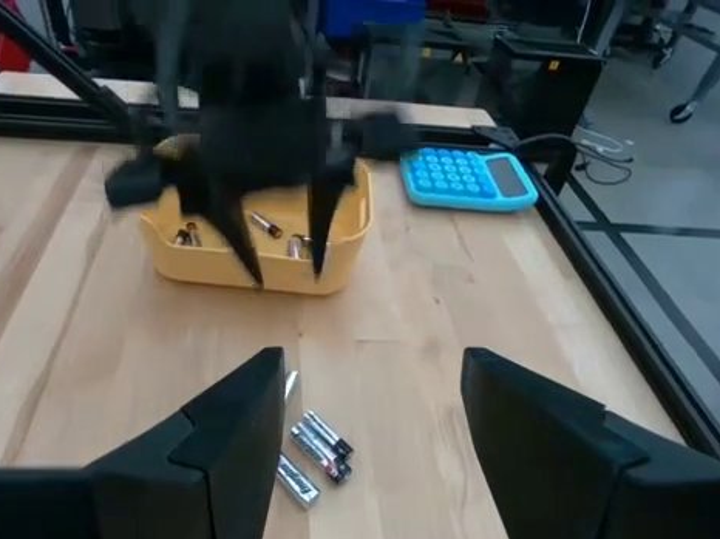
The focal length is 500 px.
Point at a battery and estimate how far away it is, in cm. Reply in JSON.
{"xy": [337, 445], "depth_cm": 34.9}
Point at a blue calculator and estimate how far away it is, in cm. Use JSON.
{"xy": [455, 178], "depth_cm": 61.1}
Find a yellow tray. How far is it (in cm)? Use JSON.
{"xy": [204, 264], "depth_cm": 43.5}
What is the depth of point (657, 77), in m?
3.925
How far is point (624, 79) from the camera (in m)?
3.830
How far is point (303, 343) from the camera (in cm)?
42.5
